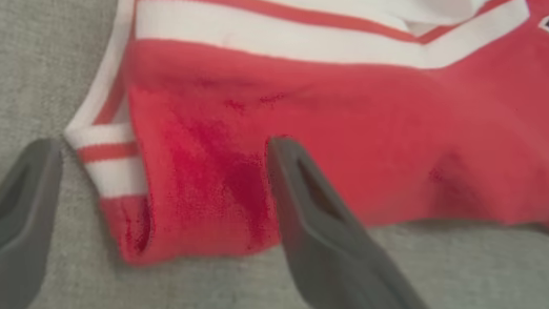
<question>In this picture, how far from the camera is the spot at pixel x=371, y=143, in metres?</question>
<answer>~0.133 metres</answer>
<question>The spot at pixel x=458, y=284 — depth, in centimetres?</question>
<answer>~17.2 centimetres</answer>
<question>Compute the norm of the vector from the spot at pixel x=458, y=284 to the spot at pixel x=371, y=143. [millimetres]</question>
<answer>~66 millimetres</answer>
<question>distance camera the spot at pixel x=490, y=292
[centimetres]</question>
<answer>~18.2 centimetres</answer>
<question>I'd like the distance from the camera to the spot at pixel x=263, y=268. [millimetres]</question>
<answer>~127 millimetres</answer>
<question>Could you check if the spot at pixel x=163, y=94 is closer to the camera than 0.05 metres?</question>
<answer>No</answer>
